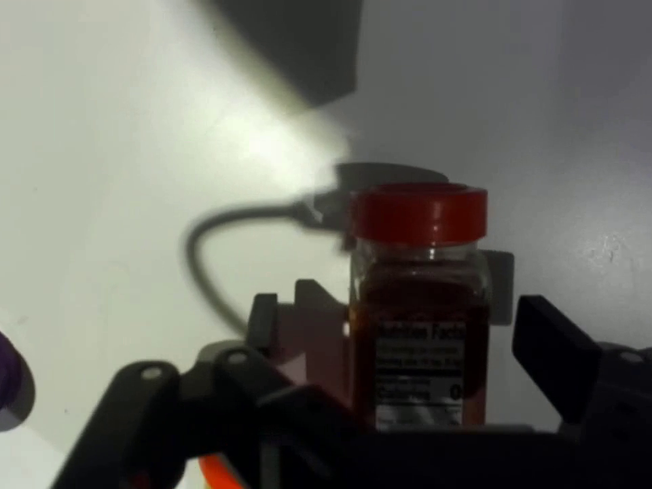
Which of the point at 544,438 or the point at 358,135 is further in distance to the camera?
the point at 358,135

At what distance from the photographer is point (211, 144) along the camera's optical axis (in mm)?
190

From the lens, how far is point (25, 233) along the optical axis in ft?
0.664

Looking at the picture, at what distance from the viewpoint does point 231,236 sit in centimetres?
19.6

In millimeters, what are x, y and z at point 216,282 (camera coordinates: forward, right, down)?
(200, -44, 16)

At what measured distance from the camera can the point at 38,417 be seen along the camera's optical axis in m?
0.218

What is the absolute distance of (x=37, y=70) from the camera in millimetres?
190

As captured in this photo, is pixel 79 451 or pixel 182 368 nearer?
pixel 79 451

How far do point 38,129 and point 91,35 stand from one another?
0.043 m

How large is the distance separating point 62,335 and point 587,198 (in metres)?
0.216

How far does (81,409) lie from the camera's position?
0.707ft

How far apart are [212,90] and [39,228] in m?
0.093

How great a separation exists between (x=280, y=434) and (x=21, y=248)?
0.551ft

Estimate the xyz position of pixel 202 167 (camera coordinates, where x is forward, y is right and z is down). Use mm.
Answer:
(192, -48, -30)

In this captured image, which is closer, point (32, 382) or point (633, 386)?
point (633, 386)

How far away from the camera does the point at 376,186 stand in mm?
187

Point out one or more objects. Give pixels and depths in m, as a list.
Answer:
- red-capped jar (420, 299): 0.152 m

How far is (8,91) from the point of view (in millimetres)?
193
